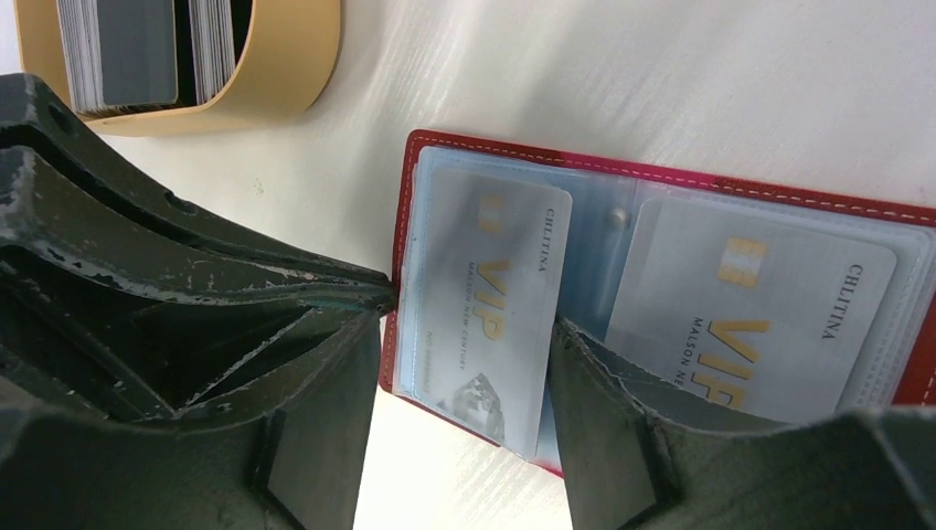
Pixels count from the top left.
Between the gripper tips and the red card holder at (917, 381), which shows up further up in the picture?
The gripper tips are further up in the picture.
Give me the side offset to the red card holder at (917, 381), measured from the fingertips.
Compared with the fingertips, the red card holder sits off to the side by 0.100 m to the right.
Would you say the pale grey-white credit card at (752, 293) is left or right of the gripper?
The pale grey-white credit card at (752, 293) lies to the gripper's right.
